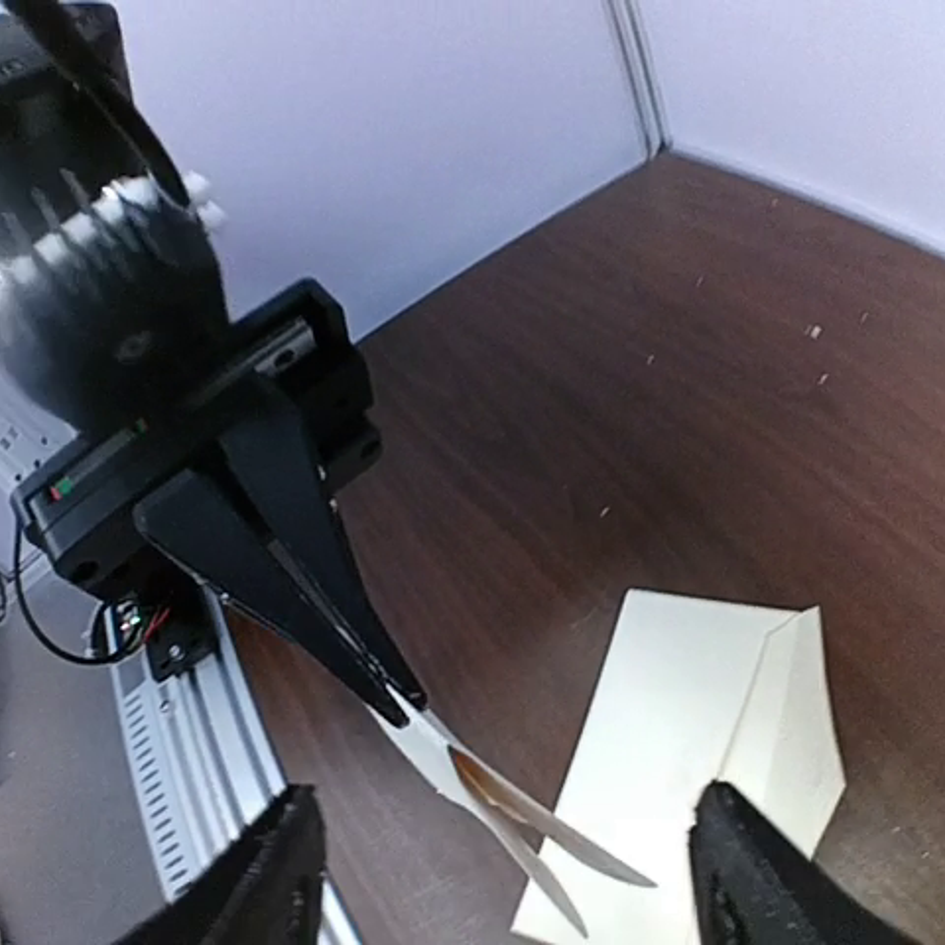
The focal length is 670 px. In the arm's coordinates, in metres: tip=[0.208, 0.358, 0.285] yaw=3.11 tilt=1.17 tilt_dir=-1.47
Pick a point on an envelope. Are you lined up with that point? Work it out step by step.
Envelope: pixel (713, 693)
Where the gripper would land if lowered straight down: (672, 911)
Offset right in the image ≈ 0.037 m
Offset up in the image ≈ 0.120 m
Image right, in the arm's axes = (cos(yaw), sin(yaw)) = (cos(3.11), sin(3.11)) = (-1.000, 0.032)
Image up, in the arm's axes = (-sin(yaw), cos(yaw)) = (-0.032, -1.000)
Move = offset right · image right + offset up · image up = 0.037 · (-1.000, 0.032) + 0.120 · (-0.032, -1.000) = (-0.041, -0.119) m
New position = tip + move = (0.208, 0.358) + (-0.041, -0.119) = (0.167, 0.239) m
Length of the move = √((-0.041)² + (-0.119)²) = 0.126 m
Lined up (within 0.02 m)? 0.126 ≥ 0.02, so no
